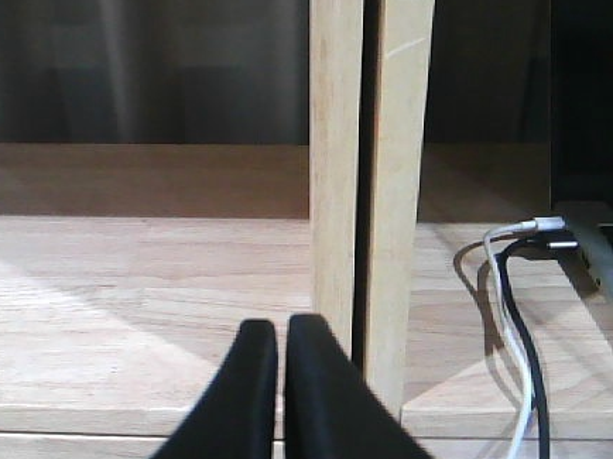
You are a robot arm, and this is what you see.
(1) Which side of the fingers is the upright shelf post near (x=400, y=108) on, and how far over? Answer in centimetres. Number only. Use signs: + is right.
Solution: 4.5
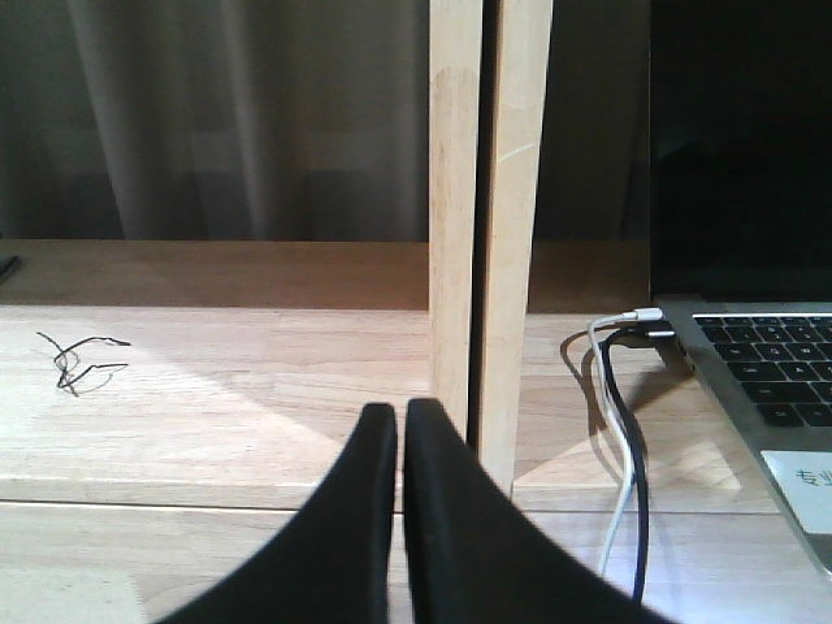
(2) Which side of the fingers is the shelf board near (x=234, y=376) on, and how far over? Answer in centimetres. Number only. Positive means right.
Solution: -10.1
